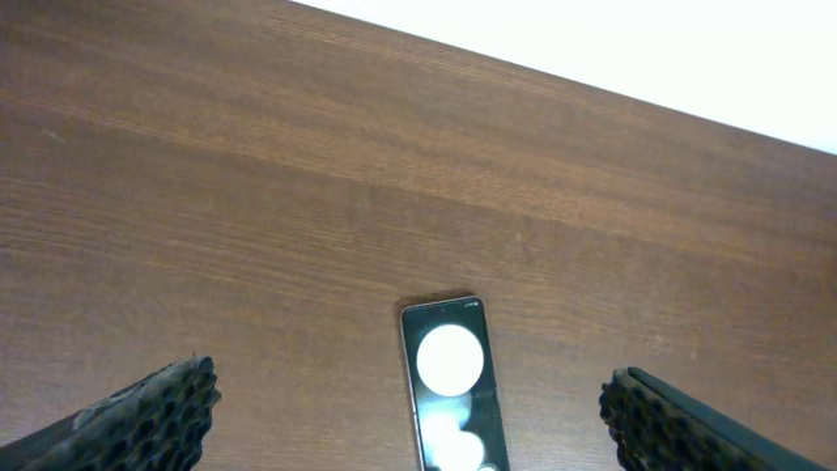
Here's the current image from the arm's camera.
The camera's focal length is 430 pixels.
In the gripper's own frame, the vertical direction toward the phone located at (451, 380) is down.
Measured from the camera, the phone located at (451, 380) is 346 millimeters away.
